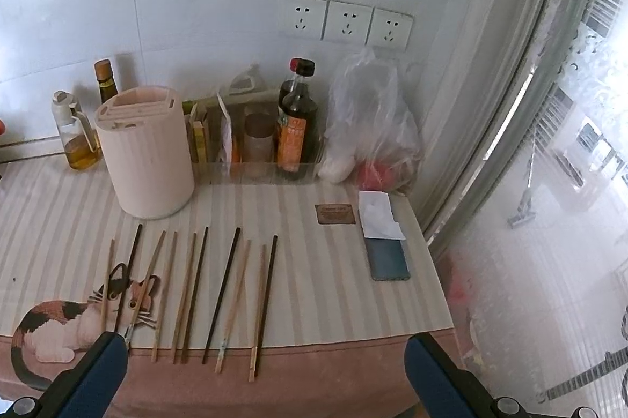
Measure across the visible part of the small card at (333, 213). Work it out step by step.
Physical size ≈ 7.4 cm
Edge pixels: (316, 213), (353, 213)
Size in pixels = 353 − 316 = 37 px
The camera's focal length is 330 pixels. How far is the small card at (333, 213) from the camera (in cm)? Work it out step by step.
Depth = focal length × physical size / size in pixels = 330 × 7.4 / 37 = 66.0 cm
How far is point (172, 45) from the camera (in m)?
0.554
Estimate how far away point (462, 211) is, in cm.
63.9
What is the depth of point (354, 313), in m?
0.507
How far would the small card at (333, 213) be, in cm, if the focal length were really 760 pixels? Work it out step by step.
Depth = focal length × physical size / size in pixels = 760 × 7.4 / 37 = 152.0 cm
